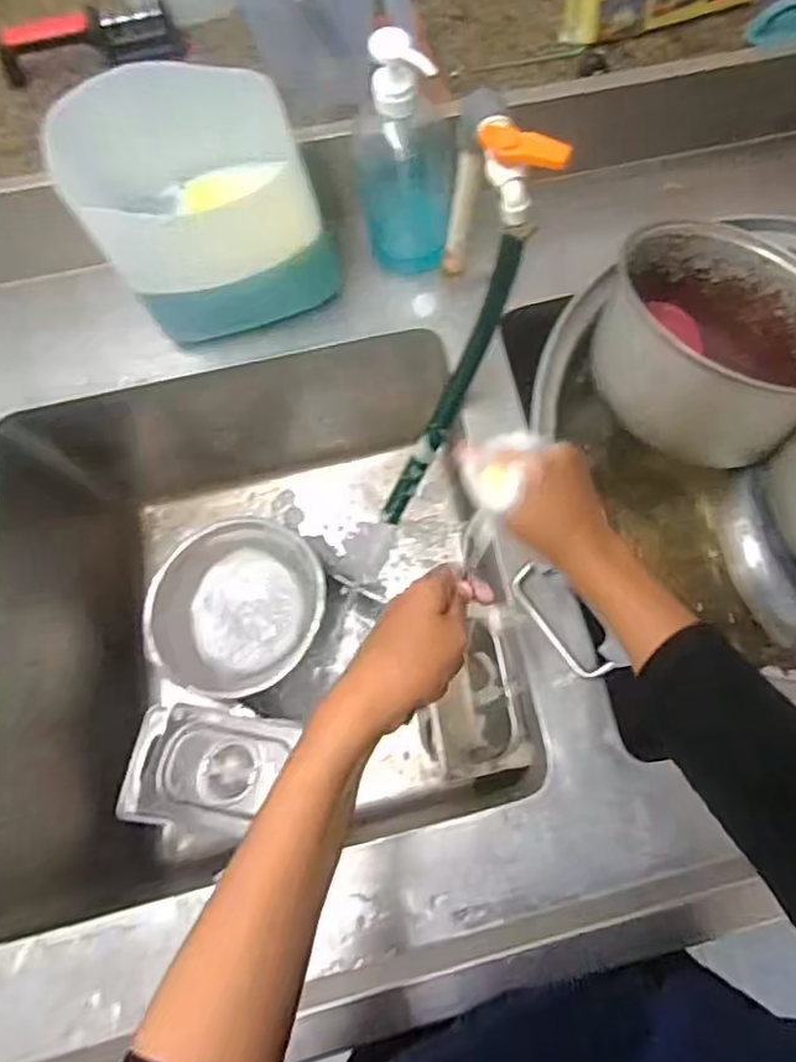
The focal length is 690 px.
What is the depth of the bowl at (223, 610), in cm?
85.0
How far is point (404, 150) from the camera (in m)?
0.600
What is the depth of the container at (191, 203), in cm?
64.1
